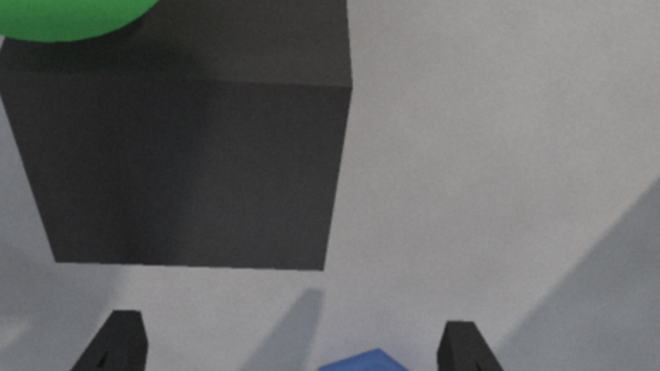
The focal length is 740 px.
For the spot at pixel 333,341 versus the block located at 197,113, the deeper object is the spot at pixel 333,341.
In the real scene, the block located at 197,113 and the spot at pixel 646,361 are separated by 17.8 cm, point to point.
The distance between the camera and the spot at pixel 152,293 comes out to 18.3 cm.
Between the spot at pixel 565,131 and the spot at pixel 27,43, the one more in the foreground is the spot at pixel 27,43.
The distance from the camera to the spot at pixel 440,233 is 16.7 cm.
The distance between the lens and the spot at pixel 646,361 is 21.7 cm.
